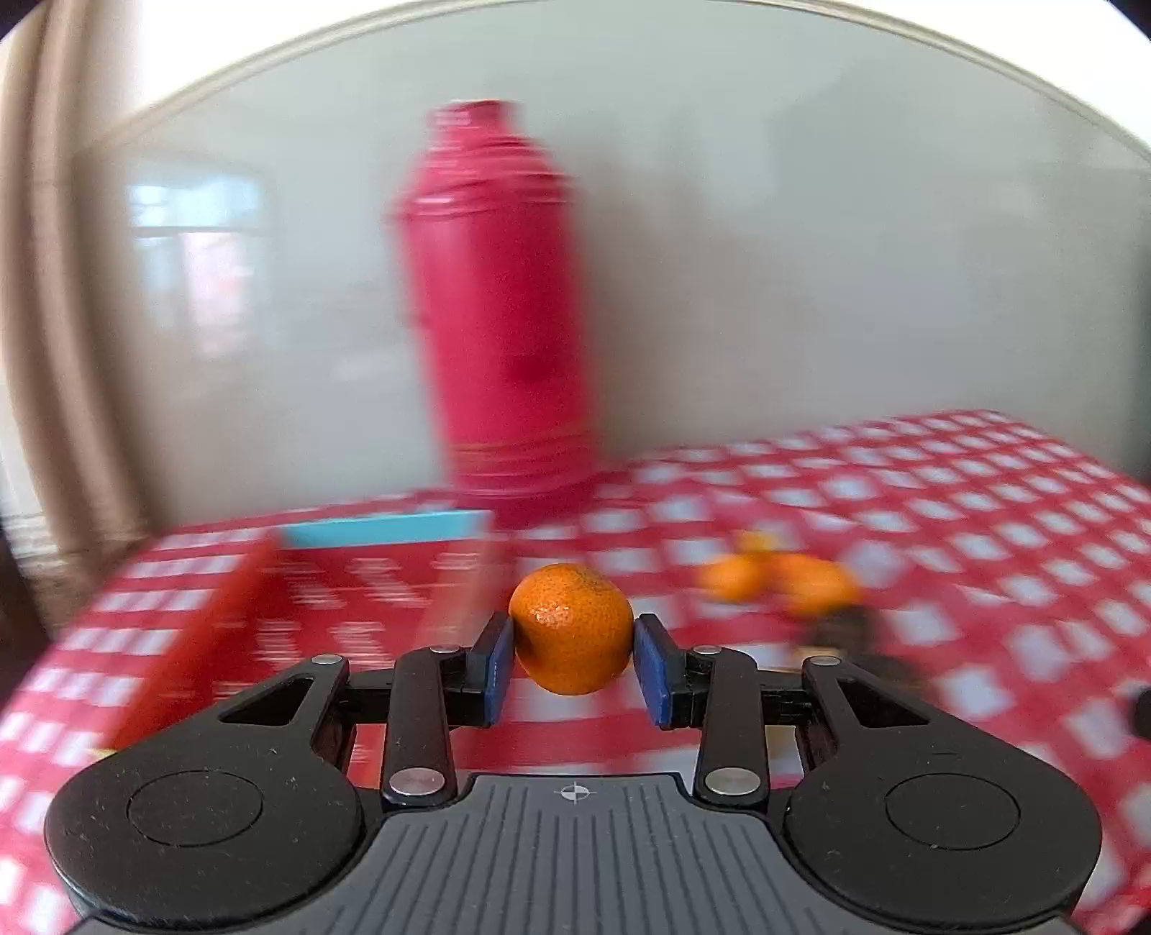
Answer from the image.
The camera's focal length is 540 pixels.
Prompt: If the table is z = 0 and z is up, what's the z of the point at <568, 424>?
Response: 7.7 centimeters

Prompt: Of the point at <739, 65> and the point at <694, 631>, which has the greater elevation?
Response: the point at <739, 65>

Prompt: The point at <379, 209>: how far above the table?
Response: 30.3 centimeters

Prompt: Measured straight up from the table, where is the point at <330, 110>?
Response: 44.0 centimeters

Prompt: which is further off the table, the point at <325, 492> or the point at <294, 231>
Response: the point at <294, 231>

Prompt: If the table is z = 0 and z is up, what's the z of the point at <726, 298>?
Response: 15.5 centimeters

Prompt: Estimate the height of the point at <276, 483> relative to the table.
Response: 2.0 centimeters

